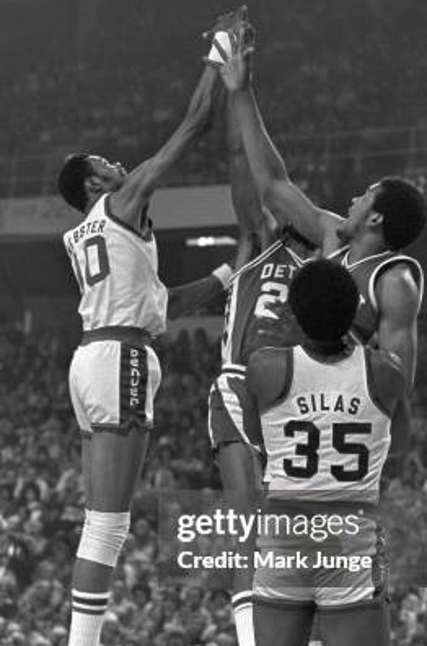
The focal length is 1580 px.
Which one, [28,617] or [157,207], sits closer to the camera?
[28,617]

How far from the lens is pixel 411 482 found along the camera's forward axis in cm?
1835

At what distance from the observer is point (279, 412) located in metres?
5.59

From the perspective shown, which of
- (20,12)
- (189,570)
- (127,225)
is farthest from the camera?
(20,12)

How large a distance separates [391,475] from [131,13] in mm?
15597

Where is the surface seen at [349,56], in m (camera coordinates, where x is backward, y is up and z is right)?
(-27.69, 4.66, 2.37)

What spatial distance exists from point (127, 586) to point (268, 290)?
9964 mm

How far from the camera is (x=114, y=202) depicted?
23.3 ft

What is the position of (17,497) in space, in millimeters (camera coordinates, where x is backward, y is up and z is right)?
(-20434, -2256, -2541)

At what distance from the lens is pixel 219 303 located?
25.5m

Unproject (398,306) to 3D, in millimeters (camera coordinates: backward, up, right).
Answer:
(-6006, 62, 704)

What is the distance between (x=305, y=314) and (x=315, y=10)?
2503 centimetres

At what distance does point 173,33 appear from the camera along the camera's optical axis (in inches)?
1213

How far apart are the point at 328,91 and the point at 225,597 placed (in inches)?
517

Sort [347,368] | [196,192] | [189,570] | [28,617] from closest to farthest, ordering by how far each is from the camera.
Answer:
1. [347,368]
2. [189,570]
3. [28,617]
4. [196,192]

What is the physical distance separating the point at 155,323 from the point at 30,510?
1308 cm

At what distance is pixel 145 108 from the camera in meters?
28.4

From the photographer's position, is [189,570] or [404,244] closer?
[404,244]

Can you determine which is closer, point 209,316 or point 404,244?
point 404,244

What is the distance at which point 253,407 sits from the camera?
566cm

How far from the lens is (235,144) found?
7126 mm

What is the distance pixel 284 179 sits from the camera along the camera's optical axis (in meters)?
6.90

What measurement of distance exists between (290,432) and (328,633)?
28.5 inches
